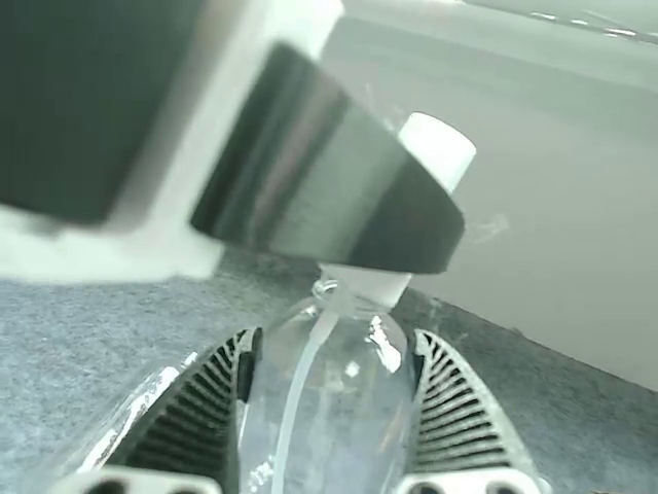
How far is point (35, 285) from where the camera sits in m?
0.35

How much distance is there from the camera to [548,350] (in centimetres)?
44.8

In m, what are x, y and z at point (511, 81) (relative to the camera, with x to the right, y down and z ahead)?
(0.149, -0.145, 0.408)

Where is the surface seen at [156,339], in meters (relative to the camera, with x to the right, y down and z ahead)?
(-0.132, 0.065, 0.332)

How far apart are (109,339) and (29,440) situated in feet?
0.30

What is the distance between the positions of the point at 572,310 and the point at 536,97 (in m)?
0.20

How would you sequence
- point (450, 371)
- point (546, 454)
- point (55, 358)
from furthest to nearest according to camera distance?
point (546, 454) > point (55, 358) > point (450, 371)

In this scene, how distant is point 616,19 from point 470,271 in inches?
9.61

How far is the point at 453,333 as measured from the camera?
43.3 cm

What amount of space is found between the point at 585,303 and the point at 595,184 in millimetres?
110

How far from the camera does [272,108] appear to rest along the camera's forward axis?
5.7cm

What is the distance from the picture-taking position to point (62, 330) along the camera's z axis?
0.32 metres

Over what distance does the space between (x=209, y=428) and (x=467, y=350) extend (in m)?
0.36

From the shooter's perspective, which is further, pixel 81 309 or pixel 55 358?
pixel 81 309

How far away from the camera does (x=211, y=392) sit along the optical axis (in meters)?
0.10

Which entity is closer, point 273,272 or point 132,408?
point 132,408

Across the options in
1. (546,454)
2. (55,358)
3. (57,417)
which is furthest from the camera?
(546,454)

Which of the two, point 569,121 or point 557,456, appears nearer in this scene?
point 557,456

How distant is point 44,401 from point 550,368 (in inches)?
15.36

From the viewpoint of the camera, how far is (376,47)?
44.8 centimetres

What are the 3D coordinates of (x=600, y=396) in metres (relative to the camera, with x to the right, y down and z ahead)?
(0.223, 0.128, 0.398)

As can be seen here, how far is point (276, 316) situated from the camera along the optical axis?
39.4 centimetres

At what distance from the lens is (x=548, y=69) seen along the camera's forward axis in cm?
39.2
